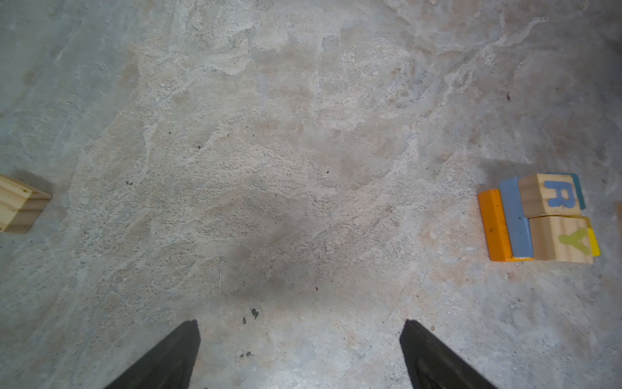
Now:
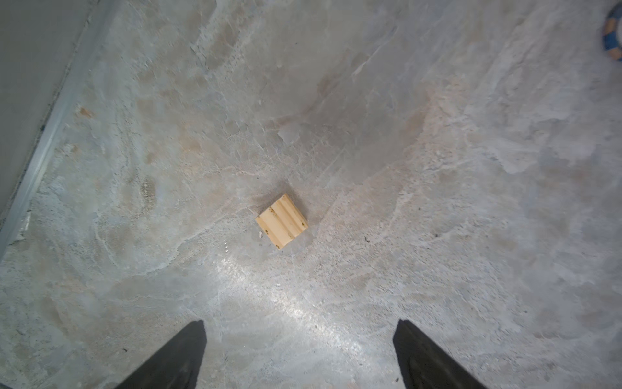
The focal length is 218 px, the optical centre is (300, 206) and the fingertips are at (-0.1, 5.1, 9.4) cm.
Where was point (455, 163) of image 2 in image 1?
[183, 86]
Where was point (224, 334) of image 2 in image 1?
out of view
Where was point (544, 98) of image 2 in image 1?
[227, 20]
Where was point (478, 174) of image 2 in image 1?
[208, 86]
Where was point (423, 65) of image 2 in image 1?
[117, 35]
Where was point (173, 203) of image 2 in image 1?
out of view
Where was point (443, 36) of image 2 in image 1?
[124, 14]
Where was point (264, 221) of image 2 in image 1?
out of view
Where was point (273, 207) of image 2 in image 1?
out of view
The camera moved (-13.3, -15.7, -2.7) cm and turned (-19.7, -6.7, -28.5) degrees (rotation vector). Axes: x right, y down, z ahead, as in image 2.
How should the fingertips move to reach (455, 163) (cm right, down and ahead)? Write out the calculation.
Same point in image 1: (183, 86)
Lens distortion: small
Without the rotation = (183, 86) rotated by (19.7, 6.7, 28.5) degrees = (291, -84)
Parallax in y = -84 - 163 = -247 px
Pixels from centre = -84 - 206 = -290 px
Depth = (focal length × move down - pixels from centre × move ahead) / parallax = (218 × (-15.7) - (-290) × (-2.7)) / (-247) = (-3422.6 - 783) / (-247) = -4205.6 / (-247) = 17.0 cm
Right of the camera ≈ 12.1 cm
Down from the camera ≈ -3.2 cm
Offset = (right, down, depth) - fingertips = (12.1, -3.2, 17.0) - (-0.1, 5.1, 9.4) = (12.2, -8.3, 7.6) cm
If I closed now, would that point be between the fingertips? no
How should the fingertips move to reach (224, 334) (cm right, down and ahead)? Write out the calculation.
Same point in image 1: out of view, so can't triangulate
Depth ≈ 19.8 cm
Right of the camera ≈ -6.9 cm
Down from the camera ≈ 10.8 cm
Offset = (right, down, depth) - fingertips = (-6.9, 10.8, 19.8) - (-0.1, 5.1, 9.4) = (-6.8, 5.7, 10.4) cm
If I closed now, would that point be between the fingertips? no
